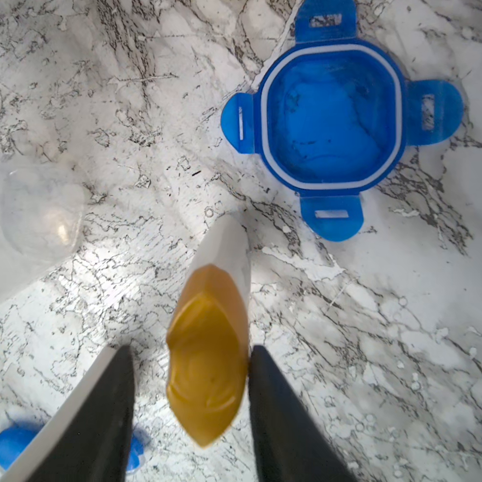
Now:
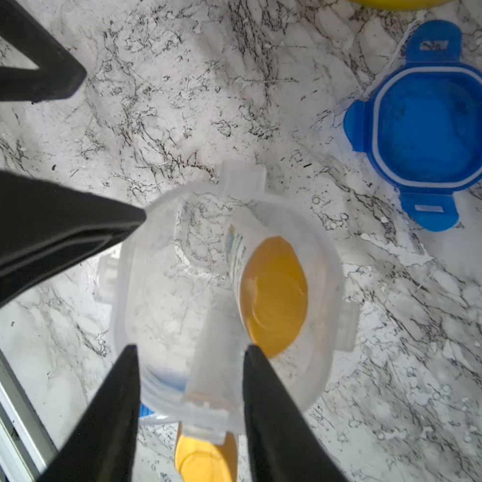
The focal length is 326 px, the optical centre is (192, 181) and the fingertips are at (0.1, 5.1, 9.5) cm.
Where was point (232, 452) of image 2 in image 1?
out of view
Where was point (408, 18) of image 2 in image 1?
out of view
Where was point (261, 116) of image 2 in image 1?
[140, 120]
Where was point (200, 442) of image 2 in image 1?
out of view
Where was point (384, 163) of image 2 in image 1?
[277, 165]
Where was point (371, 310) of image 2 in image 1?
[280, 334]
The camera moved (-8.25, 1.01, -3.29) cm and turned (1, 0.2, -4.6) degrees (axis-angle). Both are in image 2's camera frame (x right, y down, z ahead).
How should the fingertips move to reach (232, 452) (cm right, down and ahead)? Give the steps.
Match in image 1: out of view, so can't triangulate
Depth by eye ≈ 13.8 cm
Right of the camera ≈ 1.7 cm
Down from the camera ≈ 10.7 cm
From the fingertips = (right, down, depth) - fingertips = (1.7, 10.7, 13.8) - (0.1, 5.1, 9.5) = (1.6, 5.6, 4.3) cm
Between the fingers? no
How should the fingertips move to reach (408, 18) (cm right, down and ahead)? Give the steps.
Match in image 1: out of view, so can't triangulate
Depth by eye ≈ 22.9 cm
Right of the camera ≈ 15.2 cm
Down from the camera ≈ -10.7 cm
From the fingertips = (right, down, depth) - fingertips = (15.2, -10.7, 22.9) - (0.1, 5.1, 9.5) = (15.1, -15.8, 13.4) cm
Between the fingers? no
